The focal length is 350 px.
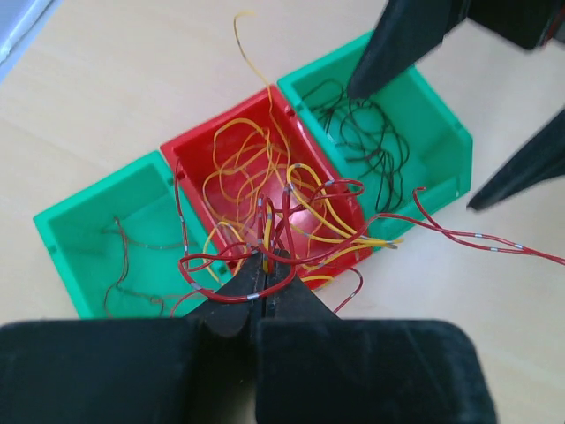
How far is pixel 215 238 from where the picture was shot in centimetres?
28.6

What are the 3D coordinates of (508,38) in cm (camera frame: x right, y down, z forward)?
(10.8, -8.6, 16.5)

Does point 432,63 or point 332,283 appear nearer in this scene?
point 332,283

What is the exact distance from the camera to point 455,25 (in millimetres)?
171

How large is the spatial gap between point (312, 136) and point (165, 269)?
198 mm

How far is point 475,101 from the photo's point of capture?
40.1 centimetres

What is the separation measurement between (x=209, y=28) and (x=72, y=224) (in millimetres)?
281

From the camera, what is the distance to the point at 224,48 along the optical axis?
1.361ft

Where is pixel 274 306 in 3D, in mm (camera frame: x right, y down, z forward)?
(-3, 22, 84)

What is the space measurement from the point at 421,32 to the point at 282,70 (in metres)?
0.27

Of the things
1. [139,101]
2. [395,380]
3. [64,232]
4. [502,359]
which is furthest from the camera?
[139,101]

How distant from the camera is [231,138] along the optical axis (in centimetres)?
33.5

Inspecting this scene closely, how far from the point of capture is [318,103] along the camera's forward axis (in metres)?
0.37

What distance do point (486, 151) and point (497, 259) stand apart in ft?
0.40

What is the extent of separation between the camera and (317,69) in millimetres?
319

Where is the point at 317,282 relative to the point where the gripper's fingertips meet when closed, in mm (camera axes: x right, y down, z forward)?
(36, 45, 173)

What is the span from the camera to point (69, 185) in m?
0.38

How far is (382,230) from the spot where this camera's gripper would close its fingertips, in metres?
0.20

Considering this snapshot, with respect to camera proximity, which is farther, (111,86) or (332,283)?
(111,86)

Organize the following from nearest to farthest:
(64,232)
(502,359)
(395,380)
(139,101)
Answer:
1. (395,380)
2. (64,232)
3. (502,359)
4. (139,101)

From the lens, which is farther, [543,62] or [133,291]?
[543,62]

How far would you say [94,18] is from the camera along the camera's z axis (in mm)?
422

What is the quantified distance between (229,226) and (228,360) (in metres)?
0.31

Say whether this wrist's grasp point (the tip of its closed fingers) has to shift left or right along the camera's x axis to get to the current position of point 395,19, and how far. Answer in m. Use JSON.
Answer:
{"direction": "right", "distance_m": 0.052}

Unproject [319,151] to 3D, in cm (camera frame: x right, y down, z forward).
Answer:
(3.0, -5.8, 30.5)

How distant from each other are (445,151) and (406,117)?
0.183 feet

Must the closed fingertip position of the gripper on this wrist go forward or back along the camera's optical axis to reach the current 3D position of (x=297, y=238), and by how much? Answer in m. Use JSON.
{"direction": "forward", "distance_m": 0.206}
